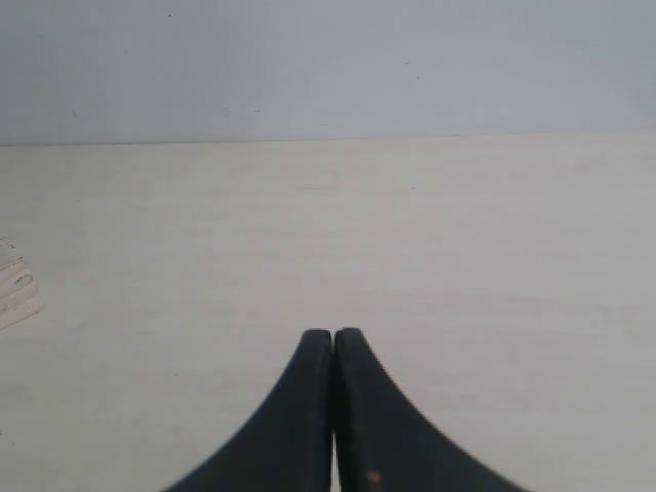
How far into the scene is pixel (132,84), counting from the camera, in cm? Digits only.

68.0

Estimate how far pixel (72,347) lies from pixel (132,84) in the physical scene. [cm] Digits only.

41.4

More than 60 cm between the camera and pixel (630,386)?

No.

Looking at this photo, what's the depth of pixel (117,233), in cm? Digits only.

51.8

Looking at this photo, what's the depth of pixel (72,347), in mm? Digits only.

384

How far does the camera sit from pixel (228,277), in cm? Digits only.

45.1

